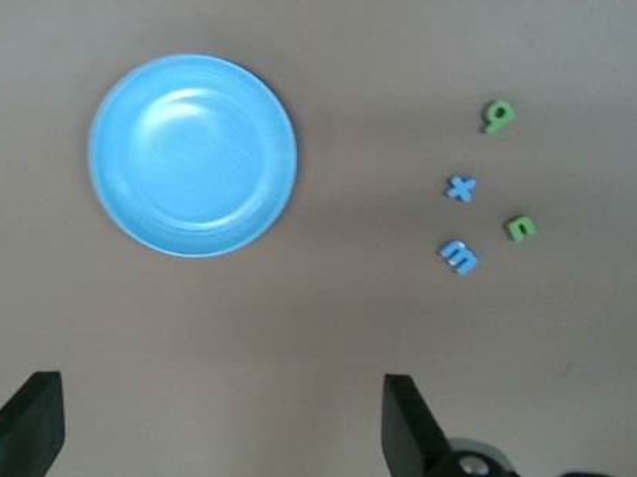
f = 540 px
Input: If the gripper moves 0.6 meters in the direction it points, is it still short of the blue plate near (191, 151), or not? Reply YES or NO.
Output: NO
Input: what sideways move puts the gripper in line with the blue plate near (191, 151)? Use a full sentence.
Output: The left/right gap between the gripper fingers and the blue plate near (191, 151) measures 2.2 inches left.
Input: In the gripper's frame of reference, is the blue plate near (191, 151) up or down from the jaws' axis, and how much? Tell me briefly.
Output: Move 3.0 inches up.
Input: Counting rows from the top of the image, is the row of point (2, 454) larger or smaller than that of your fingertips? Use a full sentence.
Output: The row number is larger for point (2, 454).
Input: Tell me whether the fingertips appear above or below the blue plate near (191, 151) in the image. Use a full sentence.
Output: In the image, the fingertips are below the blue plate near (191, 151).
